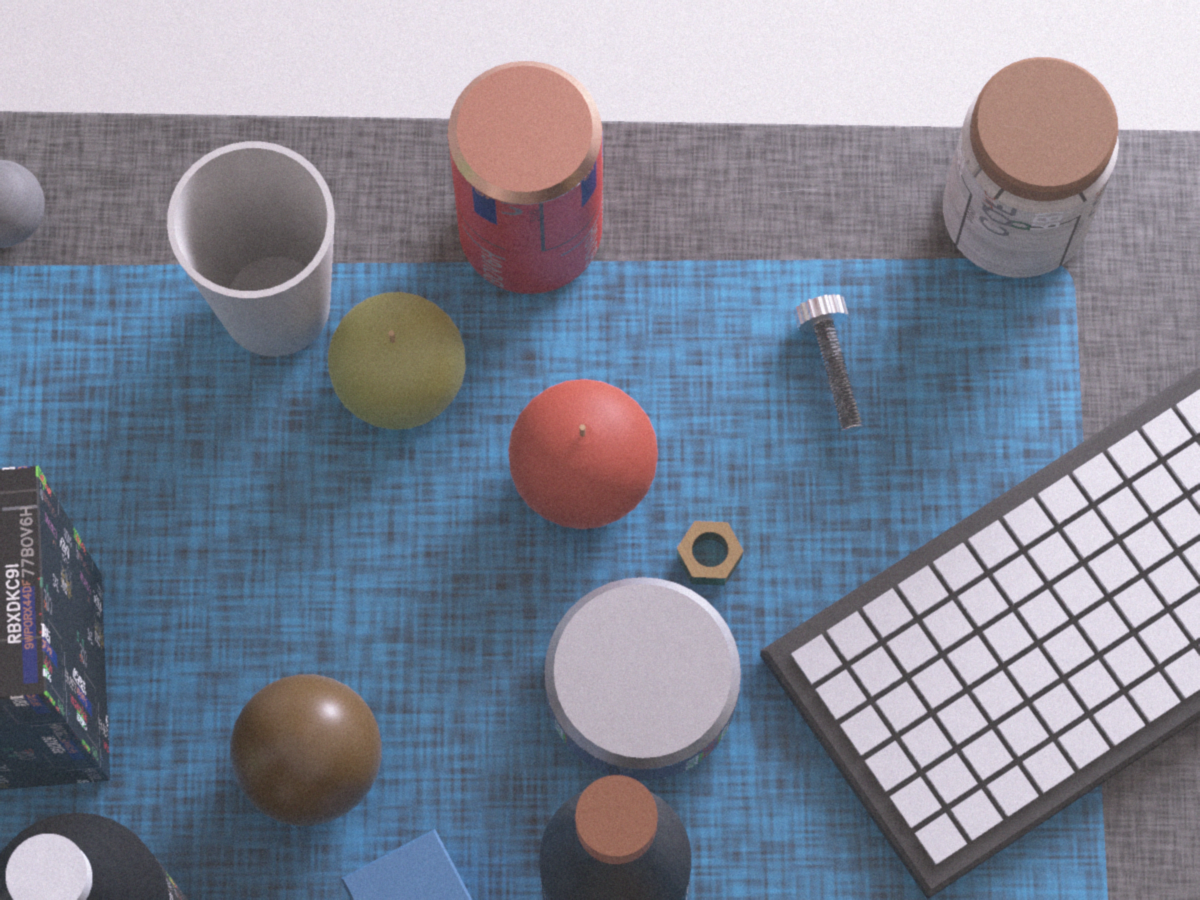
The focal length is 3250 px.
Prompt: How much distance separates the camera from the point at [145, 630]?
Response: approx. 4.8 feet

Prompt: does the camera sit more than 10 feet from the nut at [715, 534]
Return a boolean.
Response: false

Prompt: Where along the depth axis is the ball at [305, 750], counting from the camera?
Response: approx. 4.5 feet

